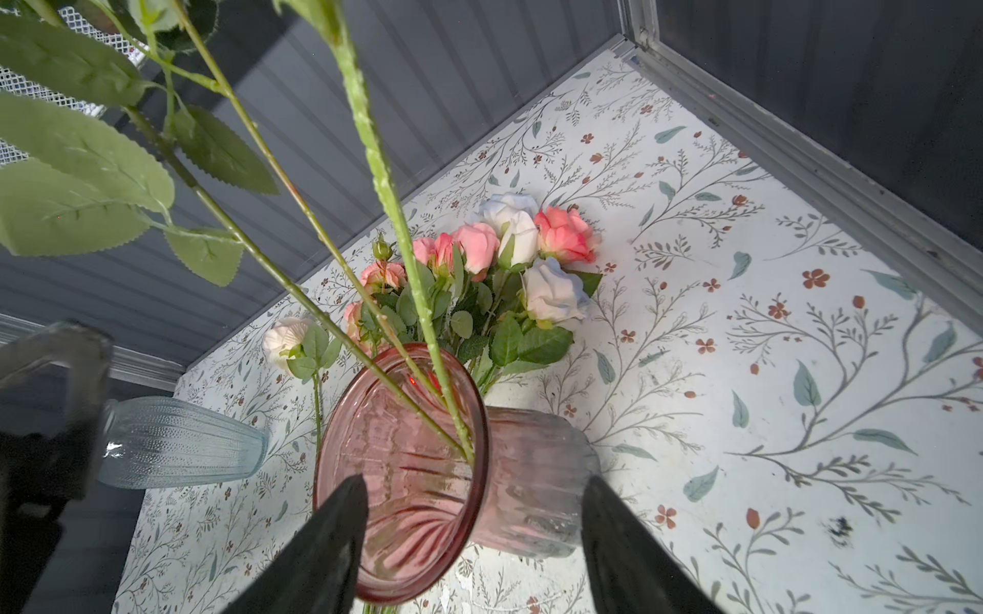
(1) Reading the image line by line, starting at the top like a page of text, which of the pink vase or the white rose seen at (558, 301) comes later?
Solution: the pink vase
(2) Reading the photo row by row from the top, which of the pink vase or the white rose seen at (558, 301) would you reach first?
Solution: the white rose
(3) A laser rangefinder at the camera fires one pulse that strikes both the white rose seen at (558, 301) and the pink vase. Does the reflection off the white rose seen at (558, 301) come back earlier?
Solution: no
